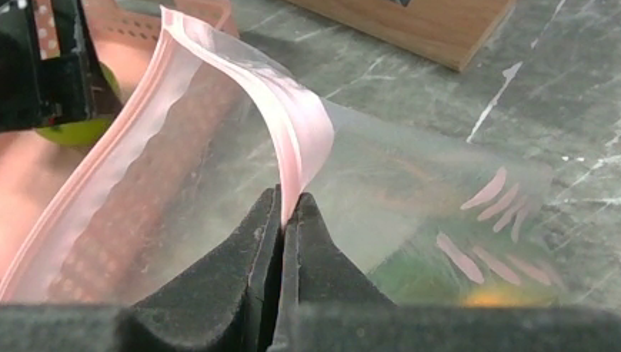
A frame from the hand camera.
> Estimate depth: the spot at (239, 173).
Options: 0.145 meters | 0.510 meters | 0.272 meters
0.510 meters
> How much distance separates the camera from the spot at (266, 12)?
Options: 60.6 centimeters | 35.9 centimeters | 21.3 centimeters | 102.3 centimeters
60.6 centimeters
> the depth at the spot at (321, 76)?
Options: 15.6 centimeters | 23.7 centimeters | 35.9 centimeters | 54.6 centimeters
54.6 centimeters
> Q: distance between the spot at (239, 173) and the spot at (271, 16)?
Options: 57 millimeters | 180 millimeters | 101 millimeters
180 millimeters
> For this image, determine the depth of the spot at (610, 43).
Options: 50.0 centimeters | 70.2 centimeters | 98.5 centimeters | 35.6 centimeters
50.0 centimeters
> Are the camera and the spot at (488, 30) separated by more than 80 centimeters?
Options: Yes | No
No
